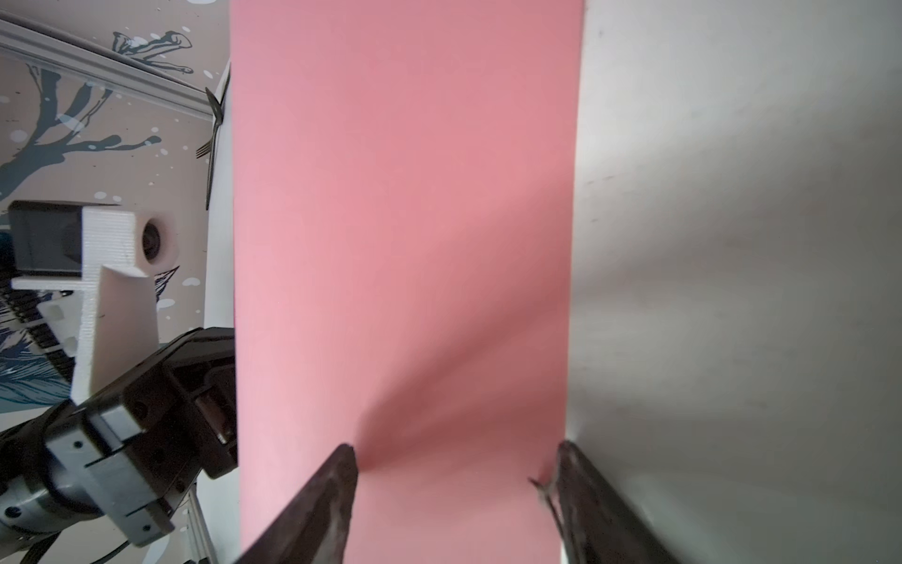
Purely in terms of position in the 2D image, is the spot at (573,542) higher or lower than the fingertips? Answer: lower
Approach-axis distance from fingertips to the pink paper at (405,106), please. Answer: 0.041 metres
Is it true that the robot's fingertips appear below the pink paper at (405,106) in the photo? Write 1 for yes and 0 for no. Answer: 1
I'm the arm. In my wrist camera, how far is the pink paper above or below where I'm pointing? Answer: up 0.088 metres
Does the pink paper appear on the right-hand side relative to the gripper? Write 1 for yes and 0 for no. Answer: 0
